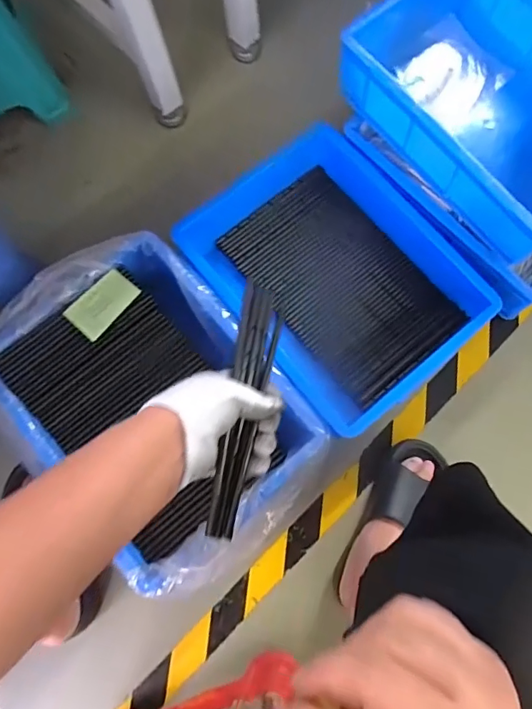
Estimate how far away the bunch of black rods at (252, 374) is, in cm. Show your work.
Opposite edges: (266, 289), (222, 538)
Actual span ≈ 22.1 cm
Apparent span = √((266 - 222)² + (538 - 289)²) = 253 px
Focal length ≈ 480 px
Distance from the camera = focal length · actual span / apparent span = 480 · 22.1 / 253 = 41.9 cm
